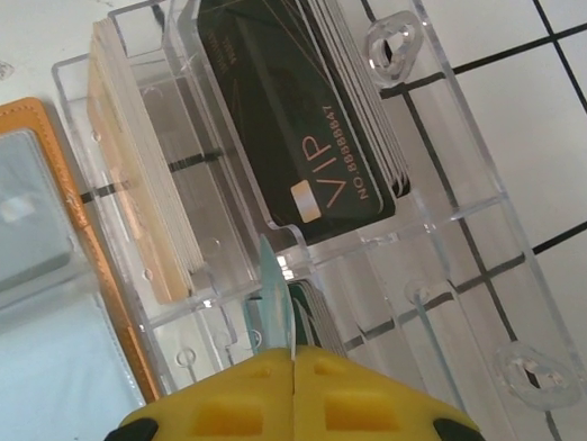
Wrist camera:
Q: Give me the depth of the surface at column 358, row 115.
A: approximately 10.2 cm
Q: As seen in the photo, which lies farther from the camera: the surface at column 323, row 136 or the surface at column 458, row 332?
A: the surface at column 458, row 332
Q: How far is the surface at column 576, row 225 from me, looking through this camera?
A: approximately 23.0 cm
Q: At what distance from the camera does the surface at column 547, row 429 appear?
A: approximately 21.0 cm
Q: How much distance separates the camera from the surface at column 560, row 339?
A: approximately 21.9 cm
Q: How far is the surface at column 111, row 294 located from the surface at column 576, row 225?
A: approximately 22.5 cm
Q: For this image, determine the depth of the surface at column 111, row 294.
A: approximately 16.9 cm
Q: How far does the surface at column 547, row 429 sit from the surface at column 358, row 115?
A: approximately 19.3 cm
